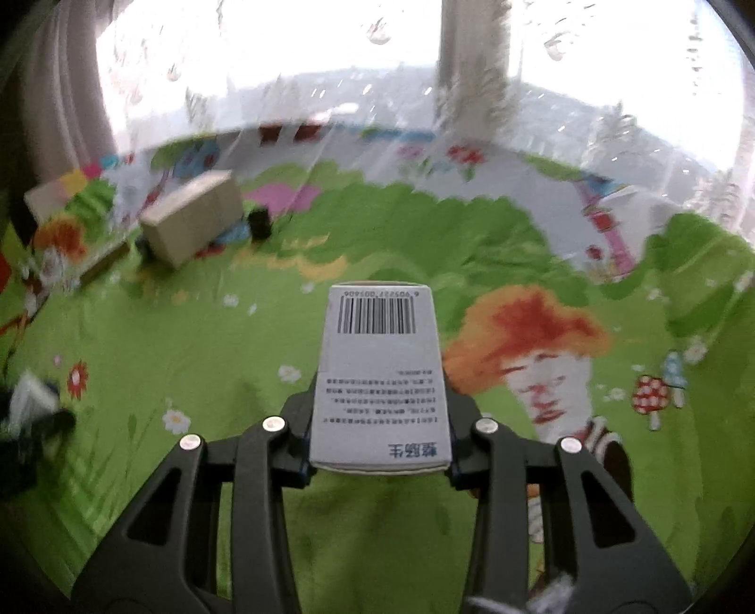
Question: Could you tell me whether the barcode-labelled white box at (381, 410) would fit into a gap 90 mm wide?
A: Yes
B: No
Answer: A

